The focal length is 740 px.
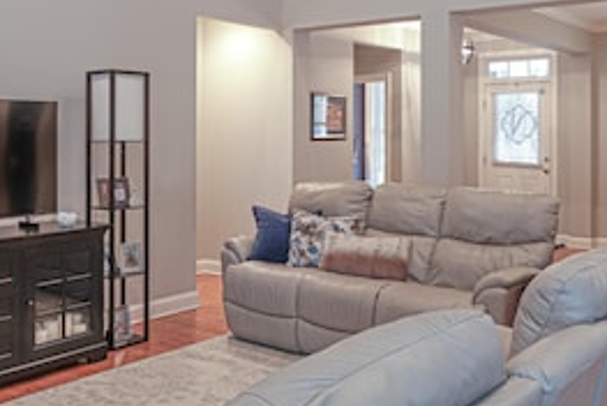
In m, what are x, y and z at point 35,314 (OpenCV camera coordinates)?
(-1.43, 0.58, 4.34)

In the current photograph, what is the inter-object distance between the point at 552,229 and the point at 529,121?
483 centimetres

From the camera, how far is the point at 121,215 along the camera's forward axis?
5.22m

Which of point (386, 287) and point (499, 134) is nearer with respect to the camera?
point (386, 287)

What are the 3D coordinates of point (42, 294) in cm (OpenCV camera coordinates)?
(-141, 47, 436)

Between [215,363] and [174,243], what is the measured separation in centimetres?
141

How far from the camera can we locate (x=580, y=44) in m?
7.86

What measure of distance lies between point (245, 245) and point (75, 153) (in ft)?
4.17

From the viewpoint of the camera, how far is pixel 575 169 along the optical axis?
823cm

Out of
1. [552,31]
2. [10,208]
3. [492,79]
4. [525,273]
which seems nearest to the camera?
[525,273]

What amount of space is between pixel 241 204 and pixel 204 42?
1.49 m

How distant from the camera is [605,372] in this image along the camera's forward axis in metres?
1.83

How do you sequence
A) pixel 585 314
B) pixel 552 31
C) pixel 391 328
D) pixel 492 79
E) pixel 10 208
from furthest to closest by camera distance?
pixel 492 79 > pixel 552 31 > pixel 10 208 > pixel 585 314 > pixel 391 328

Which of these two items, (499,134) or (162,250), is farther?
(499,134)

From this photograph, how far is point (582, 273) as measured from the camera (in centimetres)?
190

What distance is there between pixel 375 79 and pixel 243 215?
10.1ft

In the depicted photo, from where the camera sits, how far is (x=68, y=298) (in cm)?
451

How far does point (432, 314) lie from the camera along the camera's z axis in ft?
4.92

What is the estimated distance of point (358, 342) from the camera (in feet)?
4.40

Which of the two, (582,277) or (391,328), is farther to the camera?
(582,277)

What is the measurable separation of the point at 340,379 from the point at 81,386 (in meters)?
3.28

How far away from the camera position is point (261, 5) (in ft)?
20.0

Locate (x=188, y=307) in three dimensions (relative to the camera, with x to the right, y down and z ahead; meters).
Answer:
(-0.82, 0.74, 5.76)
